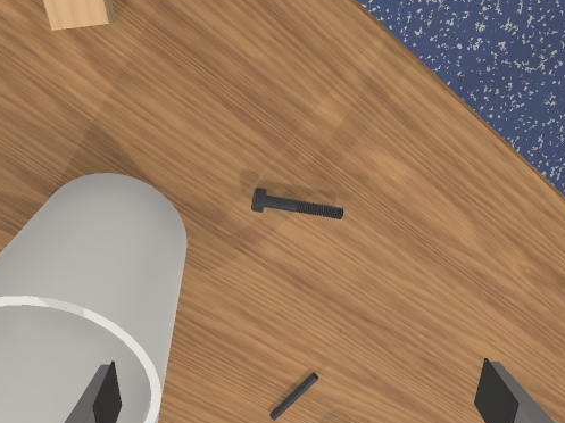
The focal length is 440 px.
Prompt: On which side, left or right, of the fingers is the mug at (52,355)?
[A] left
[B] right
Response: [A] left

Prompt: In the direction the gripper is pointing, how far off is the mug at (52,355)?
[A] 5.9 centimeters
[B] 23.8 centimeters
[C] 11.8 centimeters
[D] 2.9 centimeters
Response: [A] 5.9 centimeters

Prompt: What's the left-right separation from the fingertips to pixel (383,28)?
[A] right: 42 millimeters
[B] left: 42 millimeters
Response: [A] right: 42 millimeters

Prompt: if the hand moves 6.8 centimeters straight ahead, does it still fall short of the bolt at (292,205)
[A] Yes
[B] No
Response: [A] Yes

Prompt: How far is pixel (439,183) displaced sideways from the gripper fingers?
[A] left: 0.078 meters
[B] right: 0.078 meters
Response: [B] right: 0.078 meters

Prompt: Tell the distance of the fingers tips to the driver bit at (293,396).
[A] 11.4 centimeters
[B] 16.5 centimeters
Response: [B] 16.5 centimeters

